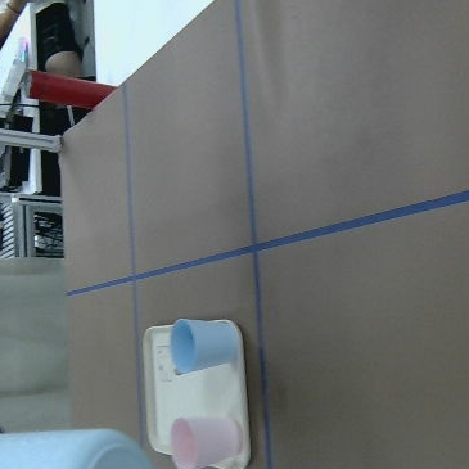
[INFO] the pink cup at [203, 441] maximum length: 10 centimeters
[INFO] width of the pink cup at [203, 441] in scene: 6 centimeters
